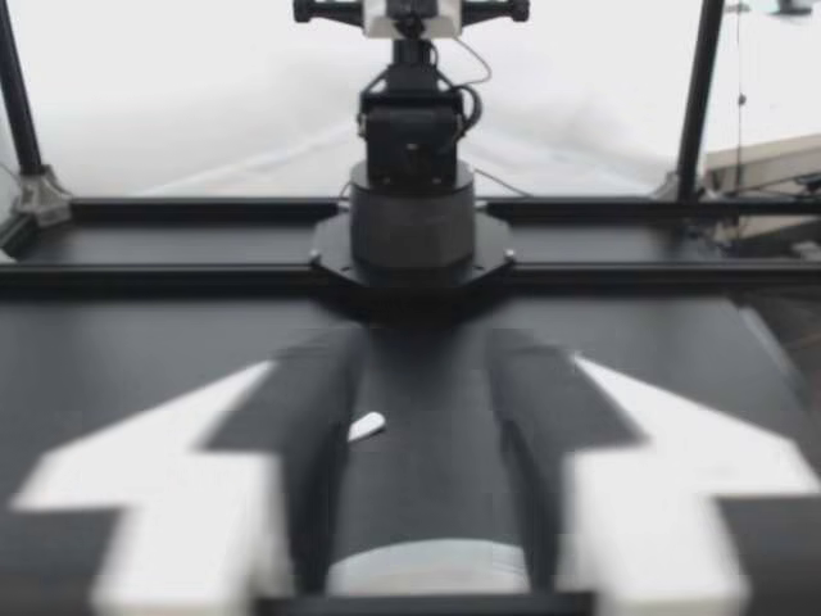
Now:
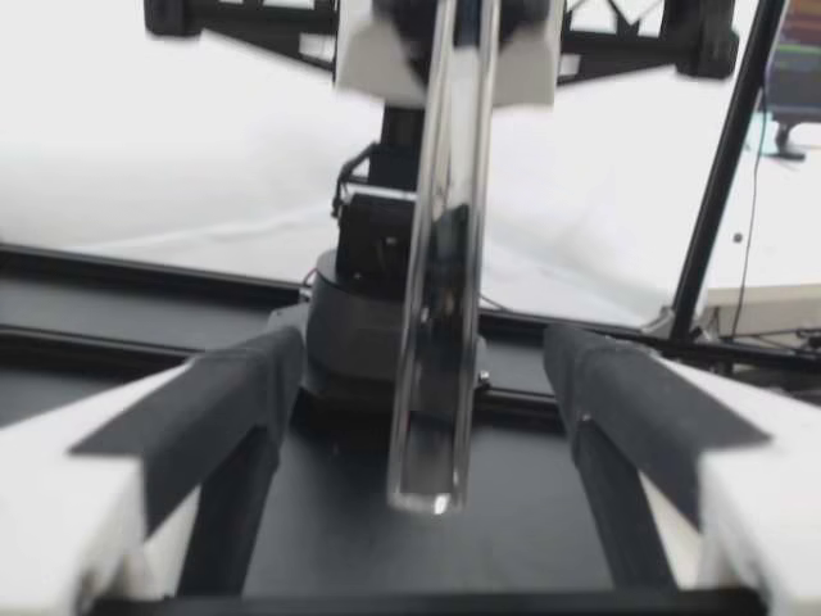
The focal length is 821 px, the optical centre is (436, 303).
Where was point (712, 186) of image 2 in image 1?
[699, 55]
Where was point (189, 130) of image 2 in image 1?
[218, 71]
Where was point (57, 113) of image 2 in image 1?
[100, 73]
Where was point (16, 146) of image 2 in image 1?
[69, 109]
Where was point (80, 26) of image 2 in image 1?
out of view
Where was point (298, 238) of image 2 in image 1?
[330, 156]
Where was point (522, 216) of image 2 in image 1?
[530, 107]
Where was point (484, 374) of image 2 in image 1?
[509, 252]
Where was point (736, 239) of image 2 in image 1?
[741, 101]
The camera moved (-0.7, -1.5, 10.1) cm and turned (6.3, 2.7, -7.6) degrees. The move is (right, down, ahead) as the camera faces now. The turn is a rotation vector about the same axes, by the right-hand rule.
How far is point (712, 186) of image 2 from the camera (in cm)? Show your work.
Same point in image 1: (699, 55)
Lens distortion: small
With the camera's turn undone = (699, 55) rotated by (-6.3, -2.7, 7.6) degrees = (675, 186)
Parallax in x = 675 − 712 = -37 px
Pixels from centre = 675 − 436 = 239 px
Depth = (focal length × move right − pixels from centre × move ahead) / parallax = (821 × (-0.7) − 239 × 10.1) / (-37) = (-574.7 − 2413.9) / (-37) = -2988.6 / (-37) = 80.8 cm
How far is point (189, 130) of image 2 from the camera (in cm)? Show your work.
Same point in image 1: (218, 71)
Lens distortion: small
With the camera's turn undone = (218, 71) rotated by (-6.3, -2.7, 7.6) degrees = (209, 135)
Parallax in x = 209 − 189 = 20 px
Pixels from centre = 209 − 436 = -227 px
Depth = (focal length × move right − pixels from centre × move ahead) / parallax = (821 × (-0.7) − (-227) × 10.1) / 20 = (-574.7 − (-2292.7)) / 20 = 1718 / 20 = 85.9 cm
